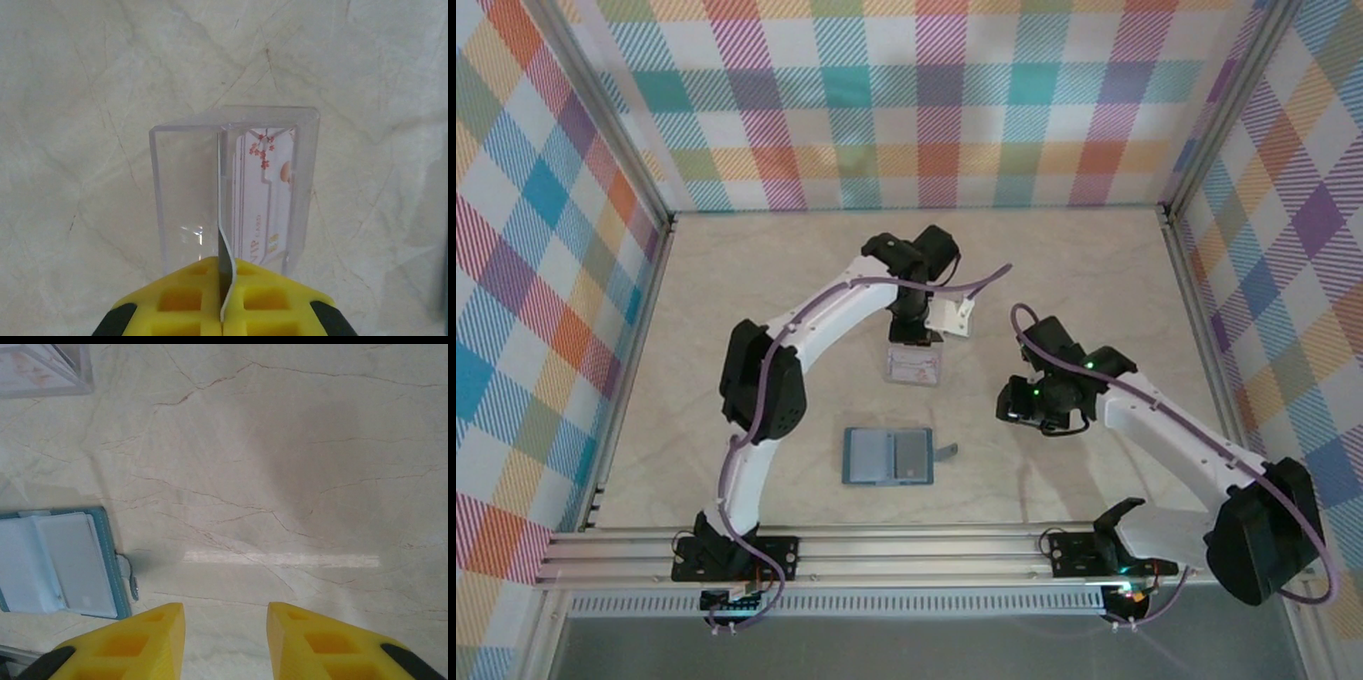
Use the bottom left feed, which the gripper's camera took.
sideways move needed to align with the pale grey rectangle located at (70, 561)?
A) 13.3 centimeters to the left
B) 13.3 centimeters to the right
A

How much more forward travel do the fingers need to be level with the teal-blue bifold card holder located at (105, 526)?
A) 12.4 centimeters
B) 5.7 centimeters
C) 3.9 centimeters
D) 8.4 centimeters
A

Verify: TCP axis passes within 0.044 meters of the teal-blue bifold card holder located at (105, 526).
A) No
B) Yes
A

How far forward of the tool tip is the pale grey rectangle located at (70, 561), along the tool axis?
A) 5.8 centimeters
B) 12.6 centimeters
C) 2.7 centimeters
B

